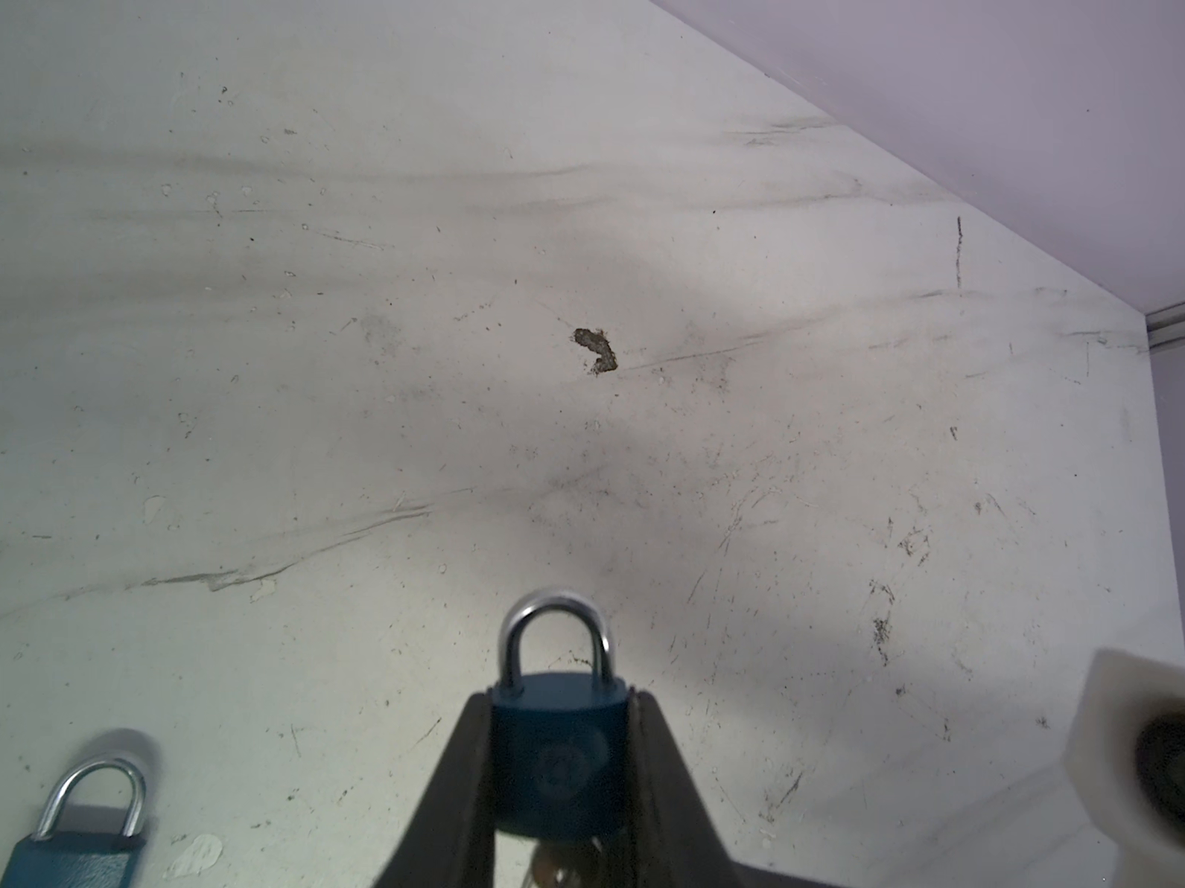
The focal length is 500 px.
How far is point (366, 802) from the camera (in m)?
0.217
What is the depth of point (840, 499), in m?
0.340
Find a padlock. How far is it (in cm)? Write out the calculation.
Location: (558, 714)
Opposite edges: (492, 712), (626, 716)
Size in the image = √((626 - 492)² + (716 - 712)²) = 134 px
Actual size ≈ 2.2 cm
Distance from the camera = focal length · actual size / size in the image = 500 · 2.2 / 134 = 8.2 cm
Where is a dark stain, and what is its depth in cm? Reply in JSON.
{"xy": [593, 339], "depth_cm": 30.2}
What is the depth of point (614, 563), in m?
0.277
